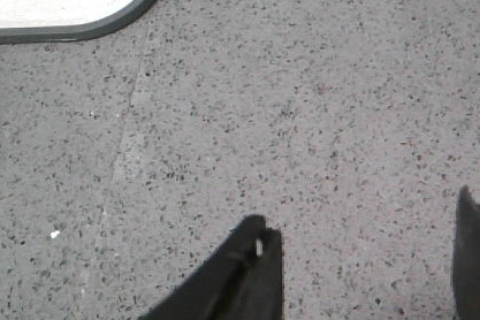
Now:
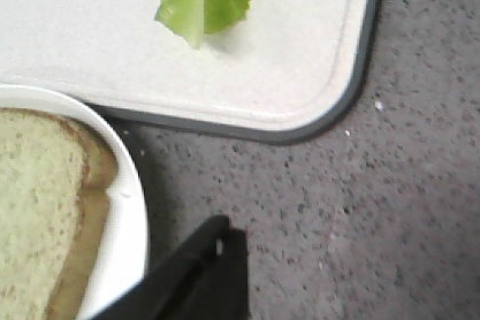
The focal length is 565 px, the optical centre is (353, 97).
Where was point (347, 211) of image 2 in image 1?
[148, 74]
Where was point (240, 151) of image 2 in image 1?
[51, 50]
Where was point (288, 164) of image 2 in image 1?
[95, 51]
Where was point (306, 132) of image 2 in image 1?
[110, 22]
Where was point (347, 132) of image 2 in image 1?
[148, 22]
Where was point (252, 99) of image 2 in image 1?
[61, 6]
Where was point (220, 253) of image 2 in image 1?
on the gripper
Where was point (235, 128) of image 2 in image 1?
[44, 28]
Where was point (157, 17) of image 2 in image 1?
out of view
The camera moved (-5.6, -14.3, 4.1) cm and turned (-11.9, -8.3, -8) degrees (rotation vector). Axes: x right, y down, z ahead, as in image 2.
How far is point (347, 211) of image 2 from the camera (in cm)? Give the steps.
Match in image 1: (148, 74)
Lens distortion: small
With the camera's turn undone = (148, 74) rotated by (11.9, 8.3, 8) degrees = (244, -66)
Shift in y = -66 - 211 = -277 px
Pixels from centre = -66 - 97 = -163 px
Depth = (focal length * move down - pixels from centre * move ahead) / shift = (565 * (-14.3) - (-163) * 4.1) / (-277) = (-8079.5 - (-668.3)) / (-277) = -7411.2 / (-277) = 26.8 cm
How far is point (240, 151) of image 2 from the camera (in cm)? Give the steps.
Match in image 1: (51, 50)
Lens distortion: small
With the camera's turn undone = (51, 50) rotated by (11.9, 8.3, 8) degrees = (155, -101)
Shift in y = -101 - 151 = -252 px
Pixels from centre = -101 - 97 = -198 px
Depth = (focal length * move down - pixels from centre * move ahead) / shift = (565 * (-14.3) - (-198) * 4.1) / (-252) = (-8079.5 - (-811.8)) / (-252) = -7267.7 / (-252) = 28.8 cm
